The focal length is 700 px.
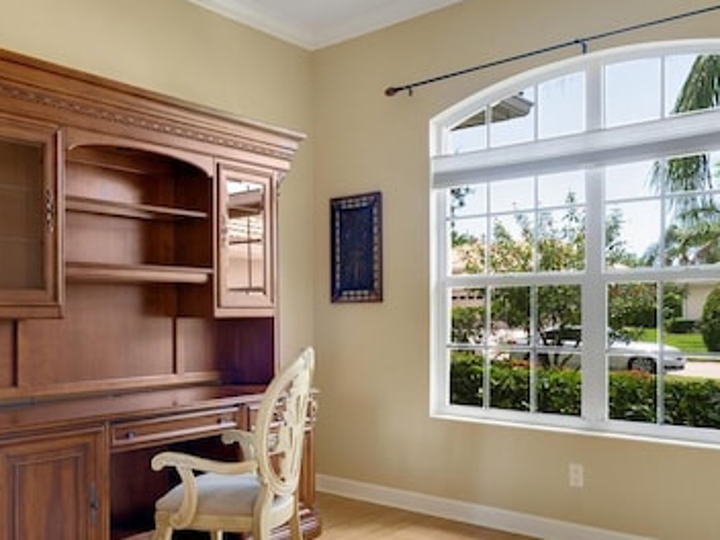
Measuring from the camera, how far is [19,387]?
10.2ft

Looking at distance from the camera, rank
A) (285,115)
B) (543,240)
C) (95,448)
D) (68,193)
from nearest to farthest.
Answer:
(95,448) → (68,193) → (543,240) → (285,115)

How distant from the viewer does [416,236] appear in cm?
442

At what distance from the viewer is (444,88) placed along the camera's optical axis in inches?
170

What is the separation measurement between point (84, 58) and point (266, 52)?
138cm

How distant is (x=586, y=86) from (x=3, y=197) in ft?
9.73

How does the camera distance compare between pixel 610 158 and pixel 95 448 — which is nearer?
pixel 95 448

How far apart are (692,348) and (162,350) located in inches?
108

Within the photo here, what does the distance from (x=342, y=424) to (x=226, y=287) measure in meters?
1.50

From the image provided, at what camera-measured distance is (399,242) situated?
449cm

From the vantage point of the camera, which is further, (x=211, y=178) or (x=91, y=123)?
(x=211, y=178)

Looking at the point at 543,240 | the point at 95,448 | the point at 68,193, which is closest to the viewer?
the point at 95,448

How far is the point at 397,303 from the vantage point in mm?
4477

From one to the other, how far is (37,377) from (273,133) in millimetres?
1784

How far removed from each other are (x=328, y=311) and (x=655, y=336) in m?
2.09

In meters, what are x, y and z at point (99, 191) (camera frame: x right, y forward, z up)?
(-1.34, 3.53, 0.40)

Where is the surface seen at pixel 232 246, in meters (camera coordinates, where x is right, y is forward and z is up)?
(-0.69, 3.73, 0.12)

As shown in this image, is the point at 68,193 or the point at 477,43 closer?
the point at 68,193

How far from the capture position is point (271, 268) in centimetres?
391

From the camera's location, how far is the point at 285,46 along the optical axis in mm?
4833

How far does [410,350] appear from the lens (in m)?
4.39

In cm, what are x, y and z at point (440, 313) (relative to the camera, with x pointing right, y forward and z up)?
(49, 437, -28)

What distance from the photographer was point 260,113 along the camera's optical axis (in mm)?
4625
